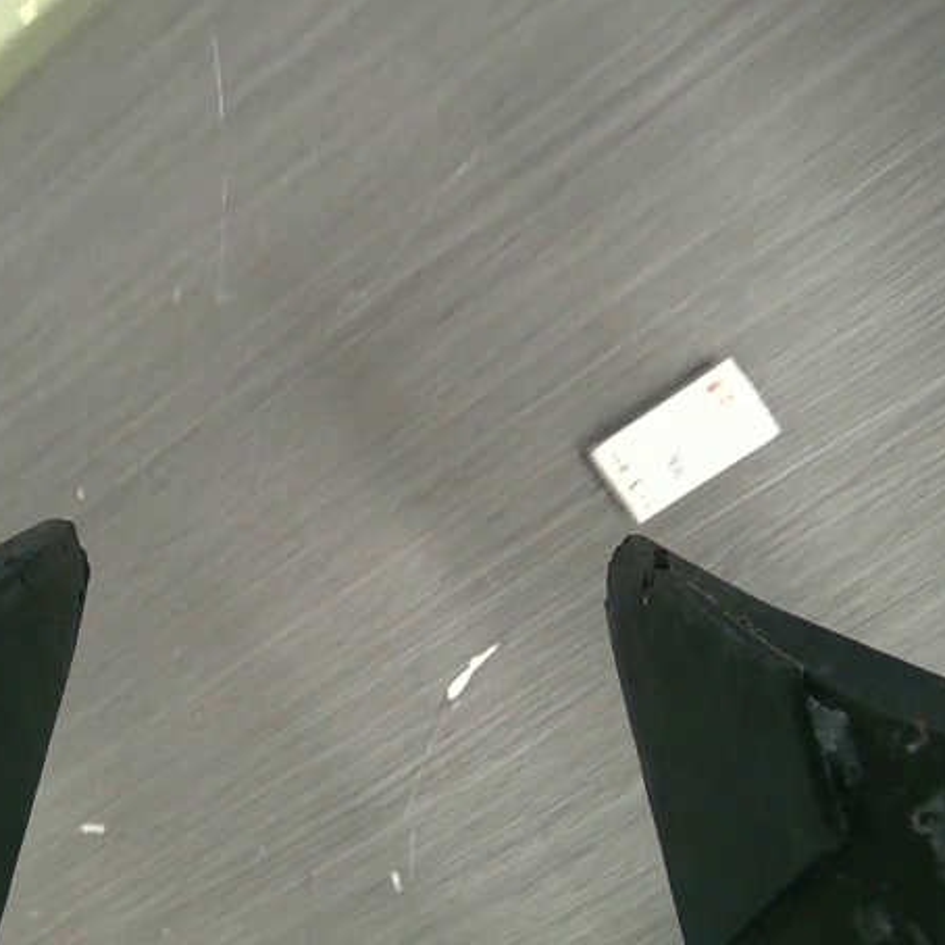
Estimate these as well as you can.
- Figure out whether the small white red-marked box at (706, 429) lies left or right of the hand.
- right
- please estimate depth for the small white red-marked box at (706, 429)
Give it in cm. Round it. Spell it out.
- thirty centimetres
